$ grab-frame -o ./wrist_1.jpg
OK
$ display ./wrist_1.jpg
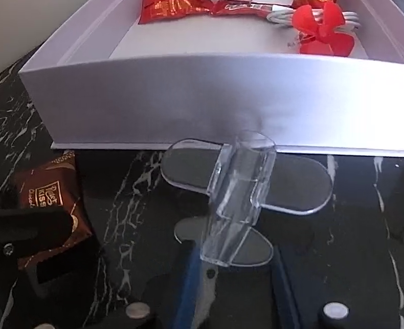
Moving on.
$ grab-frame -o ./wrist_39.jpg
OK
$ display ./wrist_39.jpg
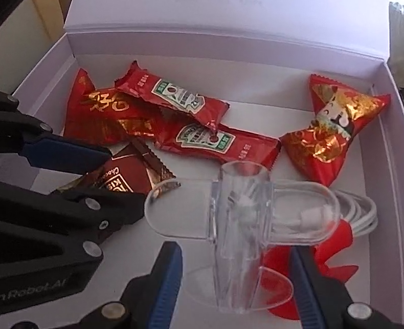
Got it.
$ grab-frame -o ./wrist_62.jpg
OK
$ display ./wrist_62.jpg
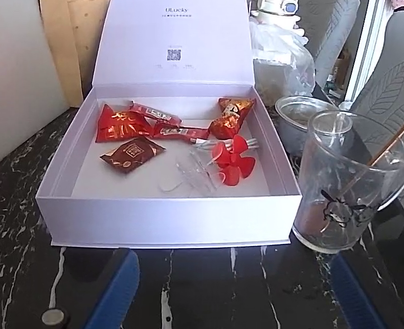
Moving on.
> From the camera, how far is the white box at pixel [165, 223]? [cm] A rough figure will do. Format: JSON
{"estimate_cm": 25}
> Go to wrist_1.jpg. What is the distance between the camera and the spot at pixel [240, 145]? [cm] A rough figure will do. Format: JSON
{"estimate_cm": 16}
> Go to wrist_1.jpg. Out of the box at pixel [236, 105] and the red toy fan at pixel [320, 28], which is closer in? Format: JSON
{"estimate": "box"}
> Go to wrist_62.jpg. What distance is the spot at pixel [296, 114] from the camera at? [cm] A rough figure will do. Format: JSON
{"estimate_cm": 42}
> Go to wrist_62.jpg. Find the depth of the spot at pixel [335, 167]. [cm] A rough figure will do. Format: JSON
{"estimate_cm": 21}
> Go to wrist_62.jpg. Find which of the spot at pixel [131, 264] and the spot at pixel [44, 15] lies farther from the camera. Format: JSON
{"estimate": "spot at pixel [44, 15]"}
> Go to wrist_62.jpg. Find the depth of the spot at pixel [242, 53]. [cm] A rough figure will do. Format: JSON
{"estimate_cm": 43}
